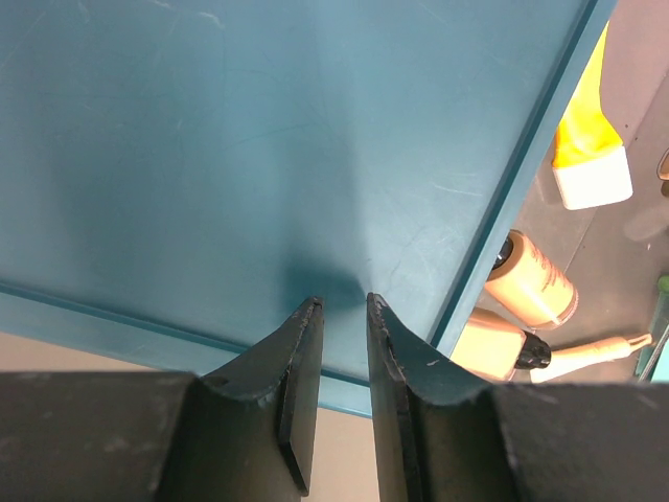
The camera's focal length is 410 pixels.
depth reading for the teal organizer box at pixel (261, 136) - 13.5 centimeters
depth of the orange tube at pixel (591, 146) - 21.2 centimeters
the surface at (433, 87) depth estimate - 14.2 centimeters
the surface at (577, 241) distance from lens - 35.6 centimeters
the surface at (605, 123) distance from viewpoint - 21.4 centimeters
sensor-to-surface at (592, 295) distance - 37.3 centimeters
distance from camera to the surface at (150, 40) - 12.1 centimeters
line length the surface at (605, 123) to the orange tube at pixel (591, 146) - 1.6 centimeters
